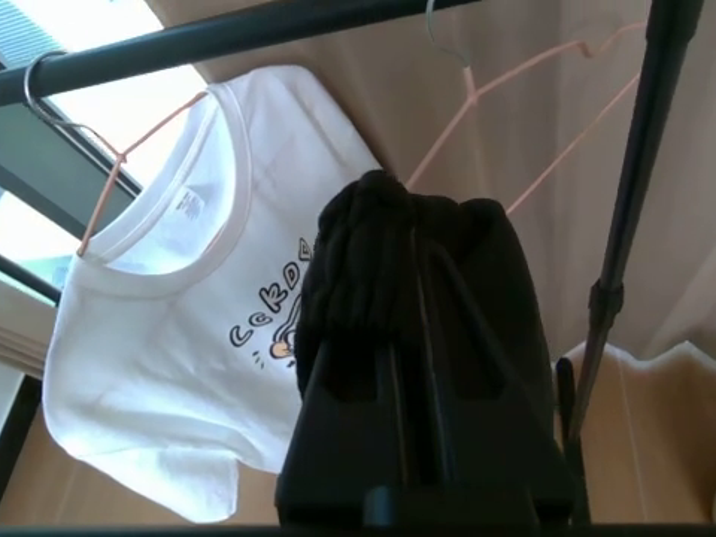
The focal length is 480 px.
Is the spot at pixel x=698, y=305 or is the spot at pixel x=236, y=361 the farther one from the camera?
The spot at pixel x=698, y=305
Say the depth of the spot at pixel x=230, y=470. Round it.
~63 cm
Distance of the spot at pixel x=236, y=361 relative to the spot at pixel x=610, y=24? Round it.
~56 cm
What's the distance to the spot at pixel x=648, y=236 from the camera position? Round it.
~79 cm
